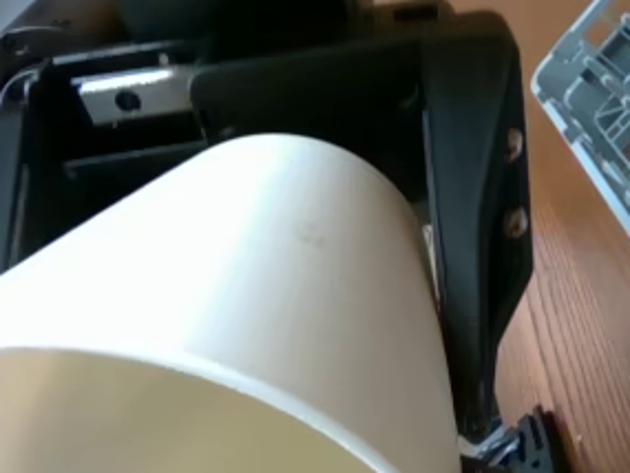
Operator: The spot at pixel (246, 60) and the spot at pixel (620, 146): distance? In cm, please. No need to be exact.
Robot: They're about 60 cm apart.
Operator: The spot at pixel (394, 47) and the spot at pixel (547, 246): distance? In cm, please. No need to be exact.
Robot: They're about 63 cm apart.
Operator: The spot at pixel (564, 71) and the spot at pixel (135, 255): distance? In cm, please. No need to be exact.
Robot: They're about 70 cm apart.
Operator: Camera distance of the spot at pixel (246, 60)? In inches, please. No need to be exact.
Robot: 6 in or so.
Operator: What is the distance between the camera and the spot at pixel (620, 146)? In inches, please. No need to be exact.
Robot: Around 26 in.
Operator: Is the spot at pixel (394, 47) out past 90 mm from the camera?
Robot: Yes
